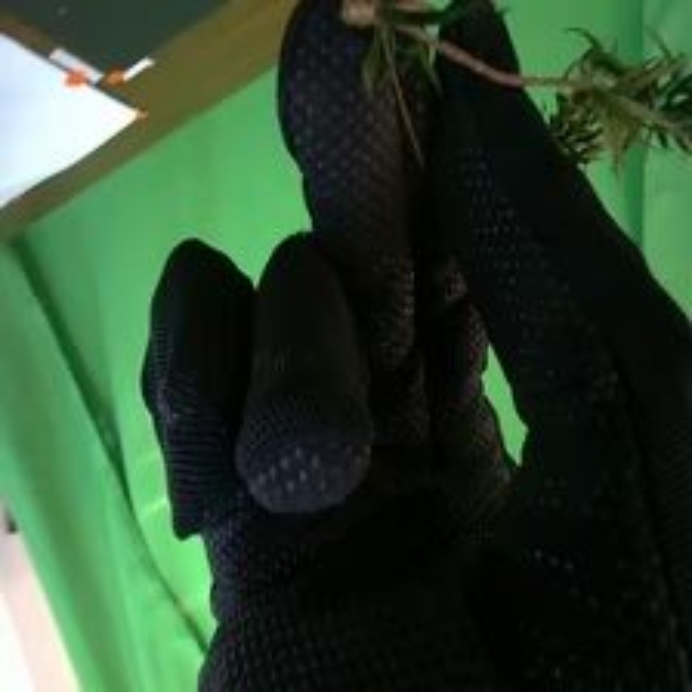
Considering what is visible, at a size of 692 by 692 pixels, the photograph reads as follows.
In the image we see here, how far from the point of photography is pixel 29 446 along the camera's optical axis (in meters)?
0.815

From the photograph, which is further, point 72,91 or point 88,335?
point 88,335

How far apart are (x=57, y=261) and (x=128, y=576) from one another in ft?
1.505

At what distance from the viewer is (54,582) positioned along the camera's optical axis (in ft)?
2.819

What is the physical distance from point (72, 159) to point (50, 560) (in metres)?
0.808

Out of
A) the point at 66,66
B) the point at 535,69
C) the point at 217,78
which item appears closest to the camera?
the point at 66,66

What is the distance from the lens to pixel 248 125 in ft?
2.582

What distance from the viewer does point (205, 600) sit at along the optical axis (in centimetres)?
89.0

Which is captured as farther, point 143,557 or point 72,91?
point 143,557

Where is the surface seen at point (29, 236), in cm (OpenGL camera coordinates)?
(-72.7, 13.6, -78.6)

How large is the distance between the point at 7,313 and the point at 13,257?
7.1 cm

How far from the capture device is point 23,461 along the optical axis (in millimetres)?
817

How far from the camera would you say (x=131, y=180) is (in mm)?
780

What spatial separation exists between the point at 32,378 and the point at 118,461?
212mm

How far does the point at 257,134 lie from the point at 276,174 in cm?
6.4

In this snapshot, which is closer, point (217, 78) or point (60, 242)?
point (217, 78)

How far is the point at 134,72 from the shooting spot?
0.277 metres

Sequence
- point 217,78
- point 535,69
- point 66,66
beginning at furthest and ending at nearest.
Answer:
1. point 535,69
2. point 217,78
3. point 66,66

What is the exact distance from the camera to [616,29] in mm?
750

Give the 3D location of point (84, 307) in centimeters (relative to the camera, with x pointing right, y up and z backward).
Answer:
(-62.0, 4.7, -81.0)

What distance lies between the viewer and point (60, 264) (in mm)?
799

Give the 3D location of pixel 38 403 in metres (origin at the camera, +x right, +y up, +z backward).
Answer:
(-0.730, -0.079, -0.812)

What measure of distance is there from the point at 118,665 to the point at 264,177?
790 mm
